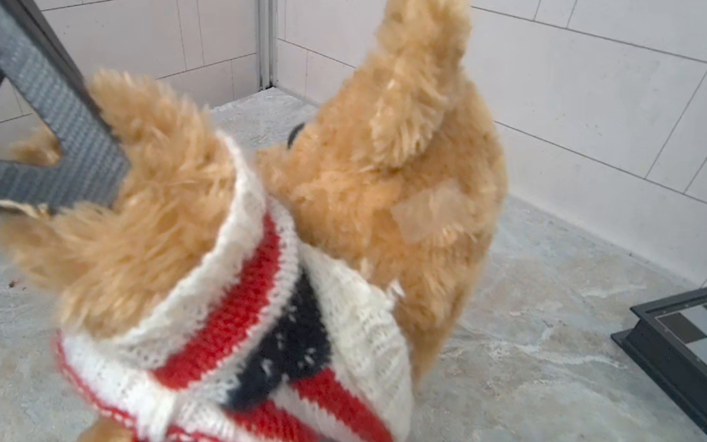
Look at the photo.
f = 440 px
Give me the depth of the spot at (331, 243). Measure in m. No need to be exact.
About 0.12 m

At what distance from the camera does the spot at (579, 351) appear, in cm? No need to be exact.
About 43 cm

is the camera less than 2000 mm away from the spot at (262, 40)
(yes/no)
Yes

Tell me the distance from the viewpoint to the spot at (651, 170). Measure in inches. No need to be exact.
About 21 in

